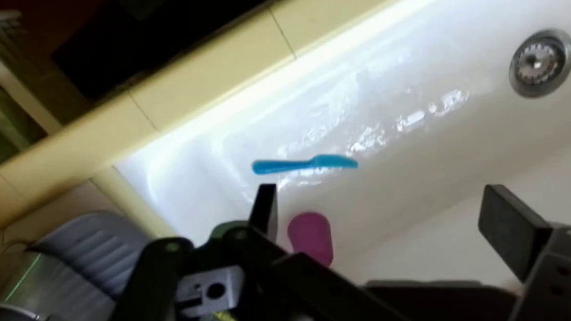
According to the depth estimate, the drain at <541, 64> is 23.3 inches from the camera.
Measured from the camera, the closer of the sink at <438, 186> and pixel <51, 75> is pixel <51, 75>.
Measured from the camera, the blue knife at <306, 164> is 24.4 inches away.
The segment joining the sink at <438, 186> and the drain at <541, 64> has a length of 10.1 inches.
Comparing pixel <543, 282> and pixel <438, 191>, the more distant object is pixel <438, 191>.
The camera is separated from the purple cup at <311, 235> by 24.2 inches.
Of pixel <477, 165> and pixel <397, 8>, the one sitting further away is pixel <477, 165>.
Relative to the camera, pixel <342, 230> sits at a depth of 26.9 inches.
